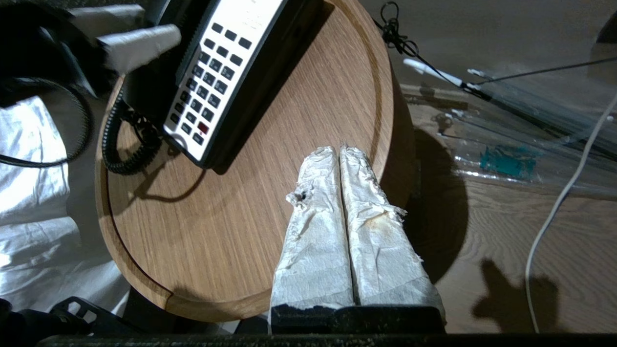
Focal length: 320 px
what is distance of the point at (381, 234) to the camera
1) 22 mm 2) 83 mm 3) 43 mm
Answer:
2
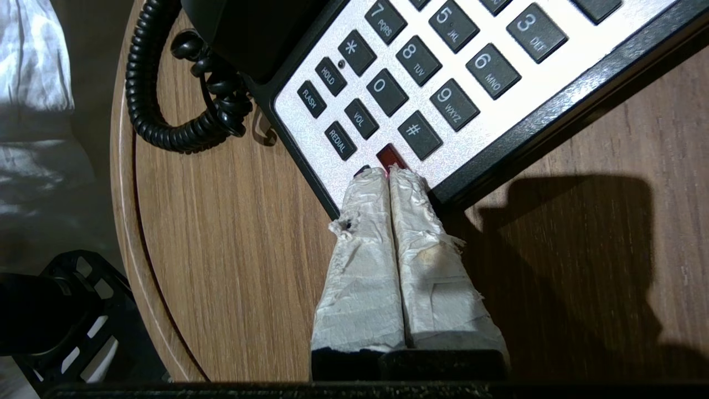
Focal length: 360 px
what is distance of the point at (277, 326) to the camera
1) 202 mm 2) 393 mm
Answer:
1
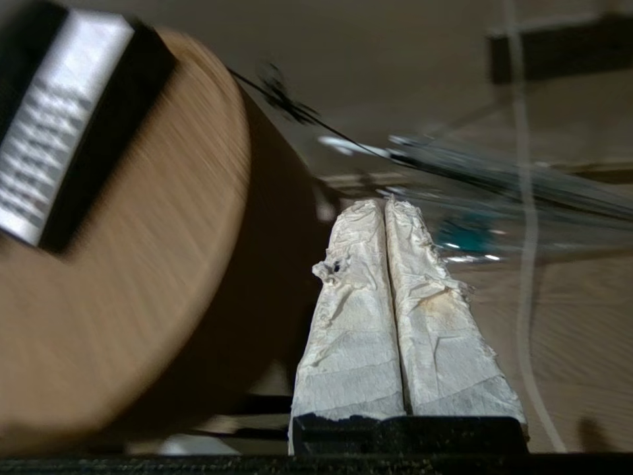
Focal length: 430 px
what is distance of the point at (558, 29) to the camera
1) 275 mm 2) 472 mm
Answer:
2
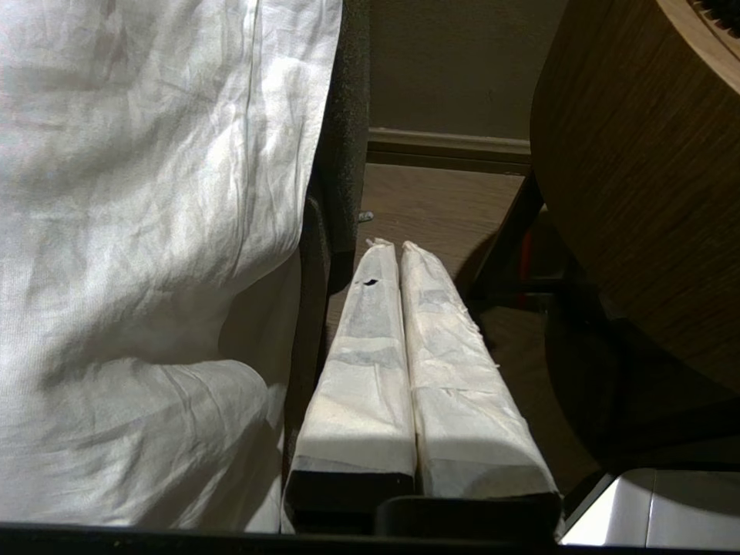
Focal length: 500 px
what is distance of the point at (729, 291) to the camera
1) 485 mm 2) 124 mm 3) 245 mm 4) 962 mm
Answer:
3
